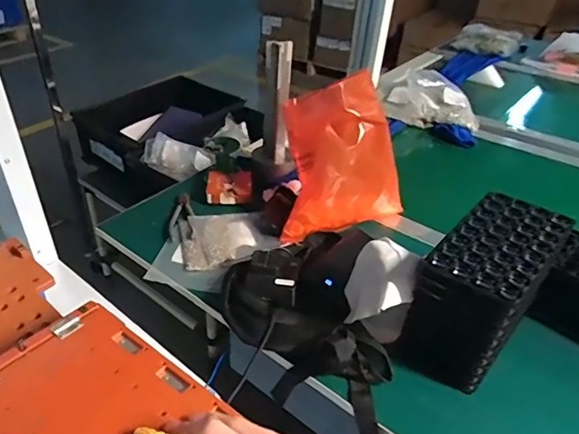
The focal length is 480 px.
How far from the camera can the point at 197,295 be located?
0.686 m

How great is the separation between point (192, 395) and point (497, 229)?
40.3 cm

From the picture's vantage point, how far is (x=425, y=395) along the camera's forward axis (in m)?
0.584

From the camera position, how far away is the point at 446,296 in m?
0.544

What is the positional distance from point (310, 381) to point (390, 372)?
0.096 meters

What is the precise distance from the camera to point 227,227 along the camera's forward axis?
78.8cm

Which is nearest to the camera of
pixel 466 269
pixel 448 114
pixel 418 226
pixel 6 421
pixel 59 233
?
pixel 6 421

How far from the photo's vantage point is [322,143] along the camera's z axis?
0.766 m

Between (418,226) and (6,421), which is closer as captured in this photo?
(6,421)

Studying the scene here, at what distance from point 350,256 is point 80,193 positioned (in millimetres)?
1132

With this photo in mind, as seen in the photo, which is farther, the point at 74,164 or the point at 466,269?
the point at 74,164

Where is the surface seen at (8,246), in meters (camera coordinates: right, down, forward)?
(-0.353, 0.037, 0.556)

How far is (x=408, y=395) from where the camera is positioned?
0.579 meters

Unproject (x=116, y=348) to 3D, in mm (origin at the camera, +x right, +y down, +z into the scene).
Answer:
(-157, 120, 408)

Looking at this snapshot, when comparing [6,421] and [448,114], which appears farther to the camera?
[448,114]

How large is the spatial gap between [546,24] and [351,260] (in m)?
2.166

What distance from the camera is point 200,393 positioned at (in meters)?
0.378

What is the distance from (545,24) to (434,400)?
2.297 metres

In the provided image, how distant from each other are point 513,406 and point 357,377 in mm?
181

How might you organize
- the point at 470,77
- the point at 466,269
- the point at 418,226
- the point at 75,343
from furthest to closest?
the point at 470,77 > the point at 418,226 > the point at 466,269 > the point at 75,343

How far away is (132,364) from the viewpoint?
397 millimetres

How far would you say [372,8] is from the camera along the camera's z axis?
121.2cm

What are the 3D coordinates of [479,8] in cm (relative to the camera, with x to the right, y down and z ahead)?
(91.8, -102.7, 257.6)
